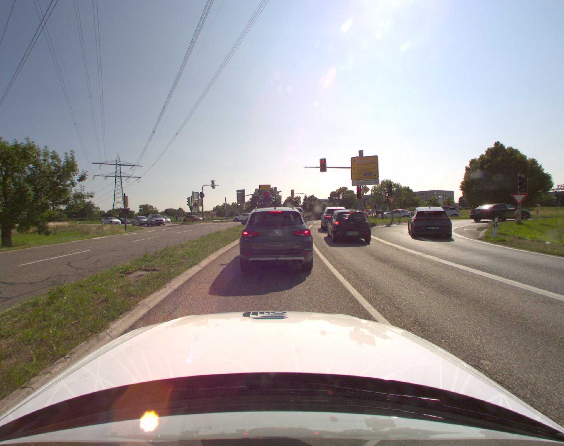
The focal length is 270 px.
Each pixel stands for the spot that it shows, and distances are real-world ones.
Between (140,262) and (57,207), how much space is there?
1572cm

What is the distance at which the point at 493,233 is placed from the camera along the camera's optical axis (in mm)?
13148

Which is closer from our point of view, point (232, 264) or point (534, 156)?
point (232, 264)

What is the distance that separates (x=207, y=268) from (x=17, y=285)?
3.96 metres

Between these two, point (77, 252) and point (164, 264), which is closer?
point (164, 264)

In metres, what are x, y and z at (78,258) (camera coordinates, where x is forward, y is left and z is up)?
(8.36, 6.69, -1.16)

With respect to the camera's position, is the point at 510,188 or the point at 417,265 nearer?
the point at 417,265

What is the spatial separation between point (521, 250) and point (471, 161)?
40.8 meters

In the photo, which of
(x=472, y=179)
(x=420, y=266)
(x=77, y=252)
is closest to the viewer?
(x=420, y=266)

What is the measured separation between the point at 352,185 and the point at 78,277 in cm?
2448

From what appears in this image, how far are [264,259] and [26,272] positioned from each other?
241 inches

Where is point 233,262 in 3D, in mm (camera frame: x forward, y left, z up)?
(7778, 1444, -1134)

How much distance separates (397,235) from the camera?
1526 cm

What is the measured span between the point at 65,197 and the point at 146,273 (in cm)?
1413

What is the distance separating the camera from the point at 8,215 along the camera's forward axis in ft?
44.5

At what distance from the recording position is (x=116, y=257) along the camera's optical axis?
8749 millimetres

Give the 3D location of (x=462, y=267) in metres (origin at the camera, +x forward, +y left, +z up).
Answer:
(7.24, -4.48, -1.08)

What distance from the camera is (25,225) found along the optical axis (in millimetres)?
14011

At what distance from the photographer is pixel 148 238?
49.4ft

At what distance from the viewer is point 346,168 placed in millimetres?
27055

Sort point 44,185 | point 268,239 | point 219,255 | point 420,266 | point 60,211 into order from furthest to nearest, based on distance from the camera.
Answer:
point 60,211 → point 44,185 → point 219,255 → point 420,266 → point 268,239

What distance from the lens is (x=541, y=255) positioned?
8961 mm

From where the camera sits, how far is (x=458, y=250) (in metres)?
10.0
